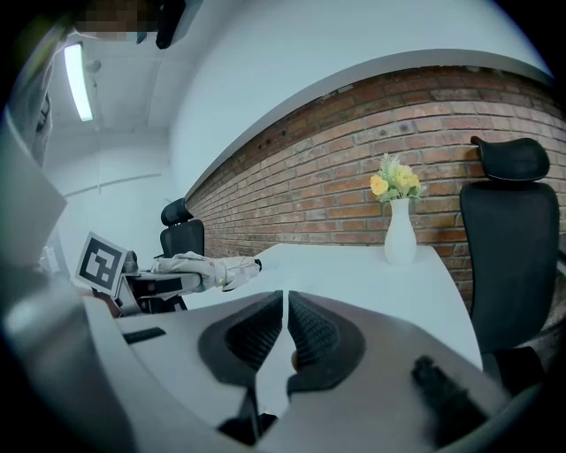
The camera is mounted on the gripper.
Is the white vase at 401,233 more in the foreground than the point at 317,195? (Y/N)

Y

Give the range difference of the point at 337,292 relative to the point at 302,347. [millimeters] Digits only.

244

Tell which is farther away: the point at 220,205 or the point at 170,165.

point at 170,165

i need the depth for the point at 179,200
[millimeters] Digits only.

849

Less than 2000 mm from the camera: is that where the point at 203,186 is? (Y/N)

Y

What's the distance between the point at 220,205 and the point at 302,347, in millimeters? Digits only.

1410

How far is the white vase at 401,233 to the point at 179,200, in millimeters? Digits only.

1282

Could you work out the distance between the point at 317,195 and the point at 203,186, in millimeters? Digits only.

1462

